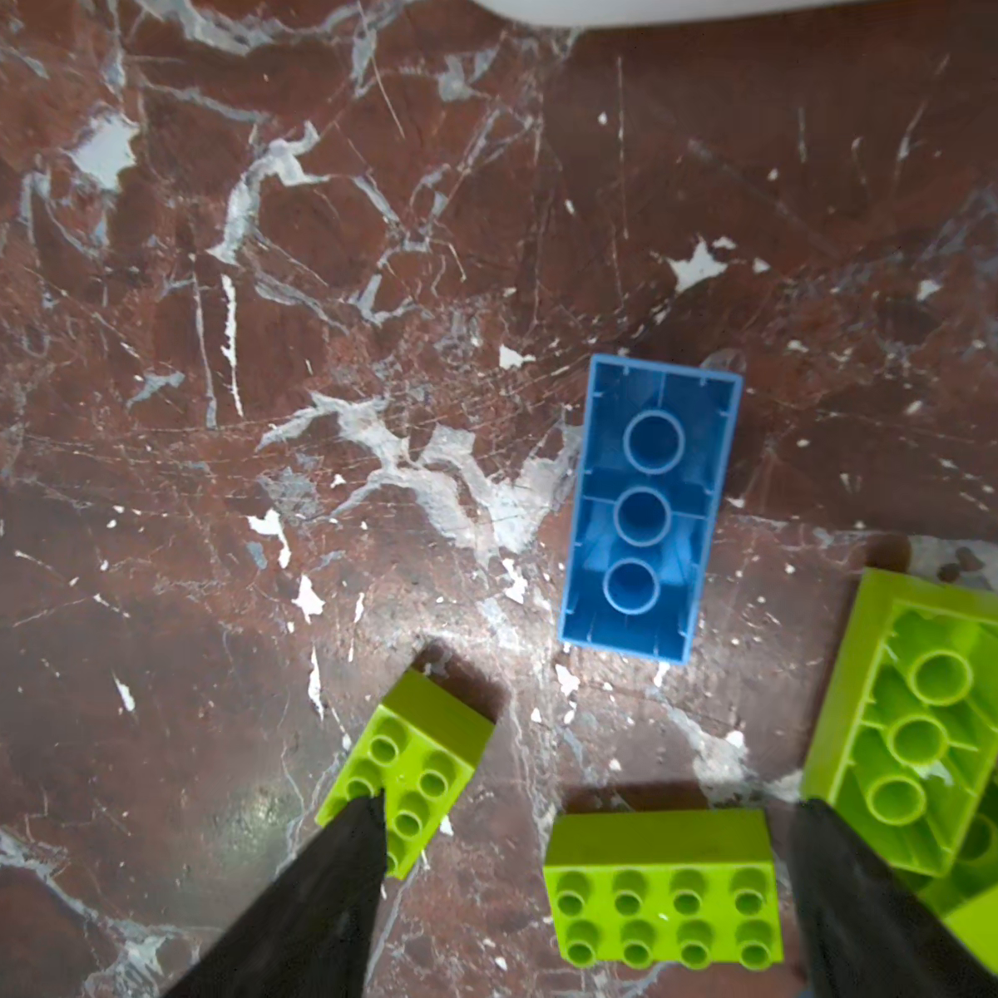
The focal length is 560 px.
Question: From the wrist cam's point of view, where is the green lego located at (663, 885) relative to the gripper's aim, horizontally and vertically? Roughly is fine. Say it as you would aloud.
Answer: Right: two centimetres; down: seven centimetres.

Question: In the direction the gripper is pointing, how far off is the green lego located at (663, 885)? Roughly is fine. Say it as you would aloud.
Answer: Three centimetres.

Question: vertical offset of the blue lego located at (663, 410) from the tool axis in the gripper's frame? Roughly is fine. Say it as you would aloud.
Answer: Up: five centimetres.

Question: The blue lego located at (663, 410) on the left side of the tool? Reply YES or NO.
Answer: NO.

